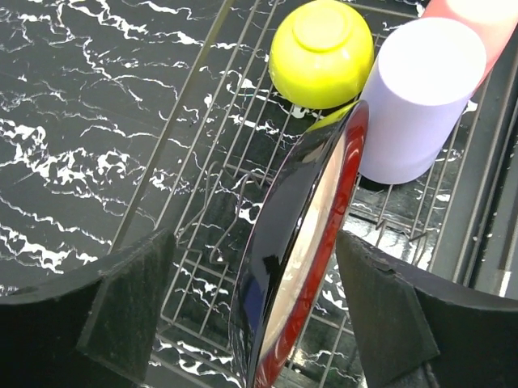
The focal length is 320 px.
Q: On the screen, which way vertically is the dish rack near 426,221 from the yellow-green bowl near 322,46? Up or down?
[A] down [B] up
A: [A]
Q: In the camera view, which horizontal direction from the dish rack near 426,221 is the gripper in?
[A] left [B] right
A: [A]
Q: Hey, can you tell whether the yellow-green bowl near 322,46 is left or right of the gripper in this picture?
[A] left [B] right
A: [B]
